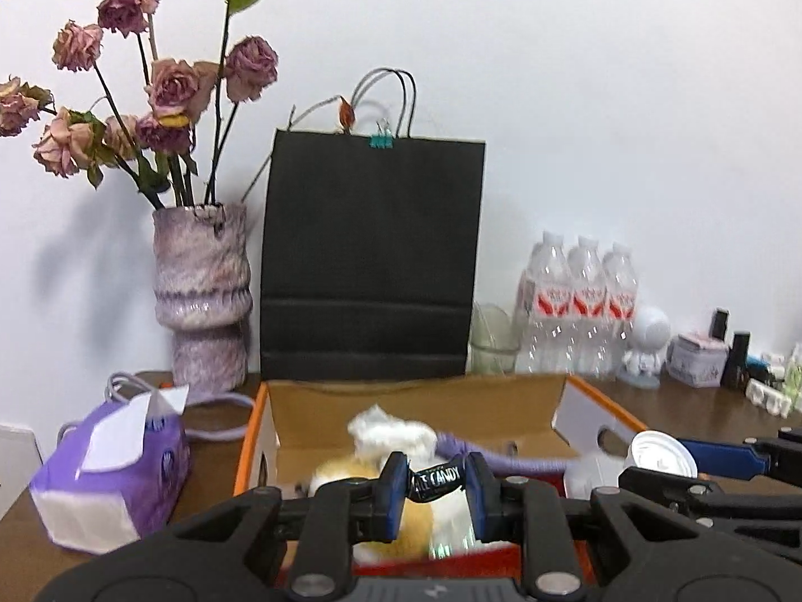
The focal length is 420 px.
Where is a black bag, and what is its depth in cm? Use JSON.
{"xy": [370, 235], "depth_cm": 45.5}
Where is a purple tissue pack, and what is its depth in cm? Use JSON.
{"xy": [99, 511], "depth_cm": 19.5}
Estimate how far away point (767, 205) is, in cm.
64.9
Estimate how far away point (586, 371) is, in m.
0.66
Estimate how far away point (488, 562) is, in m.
0.20
